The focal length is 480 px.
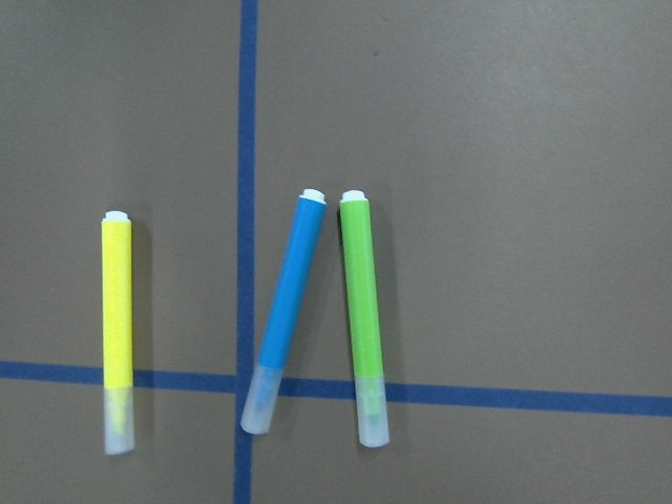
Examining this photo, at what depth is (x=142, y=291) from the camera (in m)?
0.283

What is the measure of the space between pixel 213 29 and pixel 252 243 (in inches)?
5.11

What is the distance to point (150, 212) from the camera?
0.938ft

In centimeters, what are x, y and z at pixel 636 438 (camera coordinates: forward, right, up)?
(24.9, 15.5, -9.7)

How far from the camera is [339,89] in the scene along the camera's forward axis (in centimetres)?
27.7

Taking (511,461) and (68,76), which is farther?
(68,76)

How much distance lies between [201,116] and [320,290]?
125 millimetres

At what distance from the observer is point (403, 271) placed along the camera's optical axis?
0.875 ft

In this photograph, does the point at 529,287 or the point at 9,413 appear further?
the point at 9,413

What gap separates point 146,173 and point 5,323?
0.125m

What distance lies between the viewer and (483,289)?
262 mm

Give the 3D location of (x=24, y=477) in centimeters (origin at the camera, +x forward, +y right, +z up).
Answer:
(28.5, -18.5, -13.5)

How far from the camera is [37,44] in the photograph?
30.0cm

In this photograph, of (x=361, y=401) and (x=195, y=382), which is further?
(x=195, y=382)

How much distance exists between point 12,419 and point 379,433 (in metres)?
0.219

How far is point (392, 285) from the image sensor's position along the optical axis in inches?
10.51

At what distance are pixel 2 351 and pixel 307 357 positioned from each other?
0.186 m

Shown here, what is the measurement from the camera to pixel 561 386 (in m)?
0.255

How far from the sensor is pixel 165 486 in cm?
27.6

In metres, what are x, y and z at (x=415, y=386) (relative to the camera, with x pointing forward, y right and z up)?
(0.263, 0.043, -0.074)

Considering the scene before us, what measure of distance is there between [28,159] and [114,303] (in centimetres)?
11.1
